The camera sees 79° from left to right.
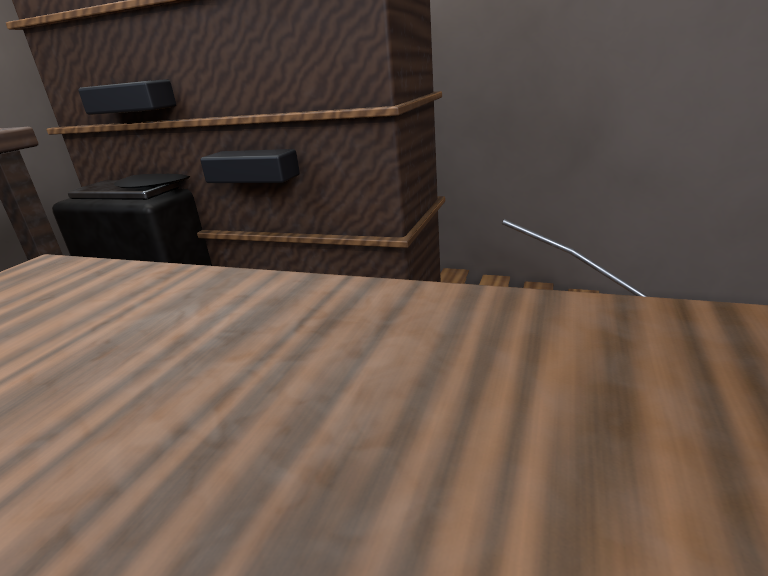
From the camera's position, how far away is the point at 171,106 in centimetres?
145.0

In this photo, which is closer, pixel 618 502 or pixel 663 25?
pixel 618 502

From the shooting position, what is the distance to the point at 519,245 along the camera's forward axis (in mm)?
1970

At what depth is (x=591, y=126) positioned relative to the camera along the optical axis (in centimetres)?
168.7

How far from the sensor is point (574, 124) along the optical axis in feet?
5.584

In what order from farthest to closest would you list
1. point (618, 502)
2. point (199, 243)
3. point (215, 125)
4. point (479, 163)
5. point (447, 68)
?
point (479, 163), point (447, 68), point (199, 243), point (215, 125), point (618, 502)

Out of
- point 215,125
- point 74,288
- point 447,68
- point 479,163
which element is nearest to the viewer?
point 74,288

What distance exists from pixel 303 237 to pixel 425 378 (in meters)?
1.175

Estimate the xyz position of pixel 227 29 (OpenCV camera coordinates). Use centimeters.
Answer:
(-43.6, -72.1, 130.2)

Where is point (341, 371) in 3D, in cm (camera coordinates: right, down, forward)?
(-3.6, 7.0, 39.1)

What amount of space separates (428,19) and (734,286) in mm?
1476

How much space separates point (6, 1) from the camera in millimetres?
1907

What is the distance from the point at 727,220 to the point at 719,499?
5.899 ft

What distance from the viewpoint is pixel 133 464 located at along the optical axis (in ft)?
1.036

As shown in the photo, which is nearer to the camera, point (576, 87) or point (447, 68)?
point (576, 87)

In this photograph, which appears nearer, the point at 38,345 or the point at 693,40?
the point at 38,345

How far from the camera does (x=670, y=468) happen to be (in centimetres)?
27.5

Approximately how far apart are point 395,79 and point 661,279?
1327 millimetres

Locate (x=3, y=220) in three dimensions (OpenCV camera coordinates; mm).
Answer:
(-1594, -283, 1956)

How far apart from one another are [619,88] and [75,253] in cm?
197.4

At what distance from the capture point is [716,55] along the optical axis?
1482 mm

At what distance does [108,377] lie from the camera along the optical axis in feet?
1.357

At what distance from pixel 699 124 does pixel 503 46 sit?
2.348ft
